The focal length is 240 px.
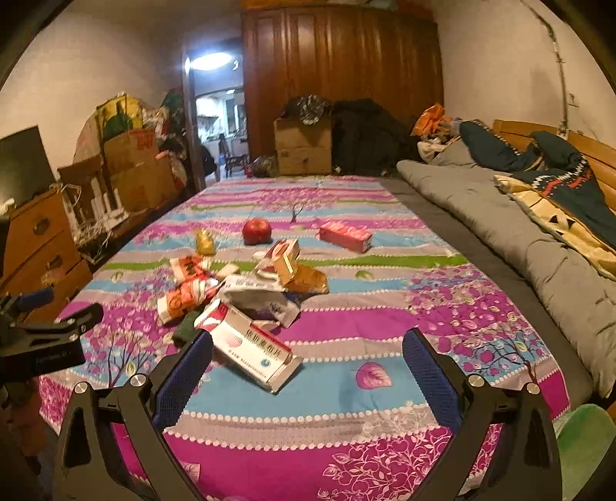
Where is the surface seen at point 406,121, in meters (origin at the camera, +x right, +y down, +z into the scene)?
(0.951, -1.352, 1.844)

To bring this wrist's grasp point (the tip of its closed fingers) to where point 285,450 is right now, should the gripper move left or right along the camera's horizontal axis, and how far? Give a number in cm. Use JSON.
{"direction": "left", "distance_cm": 2.3}

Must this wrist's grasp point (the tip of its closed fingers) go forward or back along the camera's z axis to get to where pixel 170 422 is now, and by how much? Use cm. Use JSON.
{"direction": "back", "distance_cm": 6.9}

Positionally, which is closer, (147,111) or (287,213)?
(287,213)

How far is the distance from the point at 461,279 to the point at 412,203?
21.73 inches

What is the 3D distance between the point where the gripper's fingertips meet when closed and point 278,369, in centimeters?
16.3

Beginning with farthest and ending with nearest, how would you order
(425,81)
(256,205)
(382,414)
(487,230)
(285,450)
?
(425,81) > (256,205) > (487,230) > (382,414) > (285,450)

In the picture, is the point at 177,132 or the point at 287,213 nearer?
the point at 287,213

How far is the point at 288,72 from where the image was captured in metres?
1.641

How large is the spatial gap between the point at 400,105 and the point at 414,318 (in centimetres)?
223.8

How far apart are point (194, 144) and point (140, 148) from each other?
86.8cm

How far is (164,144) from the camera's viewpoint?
161.4 centimetres

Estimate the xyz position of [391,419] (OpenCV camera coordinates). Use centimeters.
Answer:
(9.6, 17.9, 21.6)

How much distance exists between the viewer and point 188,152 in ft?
6.474

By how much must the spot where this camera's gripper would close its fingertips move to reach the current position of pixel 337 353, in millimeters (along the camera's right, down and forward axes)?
(38, 86, 170)

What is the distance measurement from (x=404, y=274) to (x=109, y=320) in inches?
24.39

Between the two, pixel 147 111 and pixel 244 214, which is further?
pixel 147 111

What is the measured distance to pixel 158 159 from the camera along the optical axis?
1.437 m

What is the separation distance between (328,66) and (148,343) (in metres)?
2.358

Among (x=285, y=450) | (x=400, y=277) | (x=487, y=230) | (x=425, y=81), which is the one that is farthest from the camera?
(x=425, y=81)

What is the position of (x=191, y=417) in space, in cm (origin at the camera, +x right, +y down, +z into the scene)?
(-13.2, 17.6, 20.3)

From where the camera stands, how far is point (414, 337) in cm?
9.9

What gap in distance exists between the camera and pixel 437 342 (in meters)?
0.306

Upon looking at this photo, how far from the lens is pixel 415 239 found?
62.5 centimetres

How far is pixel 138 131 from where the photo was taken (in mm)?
1177

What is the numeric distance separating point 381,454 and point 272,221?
2.280ft

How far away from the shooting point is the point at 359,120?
1.621 metres
